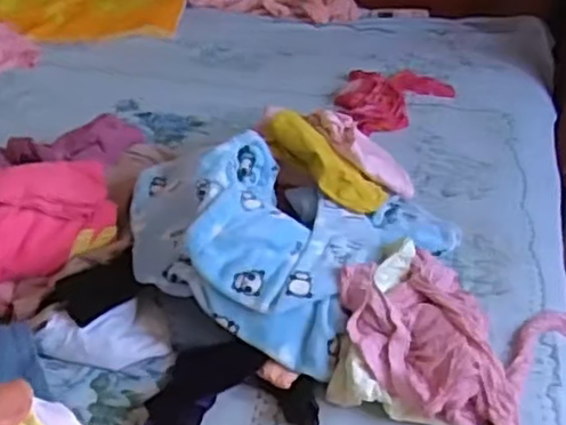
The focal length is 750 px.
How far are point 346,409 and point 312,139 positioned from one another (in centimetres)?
51.7

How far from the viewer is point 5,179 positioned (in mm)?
1159

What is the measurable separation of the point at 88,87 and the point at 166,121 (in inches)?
11.00

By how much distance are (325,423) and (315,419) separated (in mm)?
16

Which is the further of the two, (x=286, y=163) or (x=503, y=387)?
(x=286, y=163)

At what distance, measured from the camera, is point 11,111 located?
5.805ft

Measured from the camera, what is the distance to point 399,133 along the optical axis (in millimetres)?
1719

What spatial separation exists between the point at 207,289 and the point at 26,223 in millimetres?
326

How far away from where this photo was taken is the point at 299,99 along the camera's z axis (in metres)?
1.793

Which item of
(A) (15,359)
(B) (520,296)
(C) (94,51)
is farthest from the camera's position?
(C) (94,51)

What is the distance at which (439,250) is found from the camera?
4.519 ft

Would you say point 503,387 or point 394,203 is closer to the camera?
point 503,387

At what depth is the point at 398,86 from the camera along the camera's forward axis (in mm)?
1843

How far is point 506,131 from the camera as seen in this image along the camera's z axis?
177.9cm

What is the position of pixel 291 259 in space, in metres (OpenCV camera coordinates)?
(0.013, 0.072, 1.130)

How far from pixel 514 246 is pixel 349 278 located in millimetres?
478

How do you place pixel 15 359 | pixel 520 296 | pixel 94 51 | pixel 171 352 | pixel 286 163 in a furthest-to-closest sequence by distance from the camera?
pixel 94 51 > pixel 286 163 > pixel 520 296 > pixel 171 352 > pixel 15 359

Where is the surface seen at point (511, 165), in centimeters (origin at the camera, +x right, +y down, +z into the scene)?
(50.9, -10.5, 168.6)

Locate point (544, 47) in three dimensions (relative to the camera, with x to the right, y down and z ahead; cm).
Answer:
(74.3, -46.8, 215.5)

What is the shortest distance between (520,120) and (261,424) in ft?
3.621

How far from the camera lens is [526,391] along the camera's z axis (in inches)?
45.01

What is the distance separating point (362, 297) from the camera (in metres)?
1.102

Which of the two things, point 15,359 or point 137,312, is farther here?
point 137,312
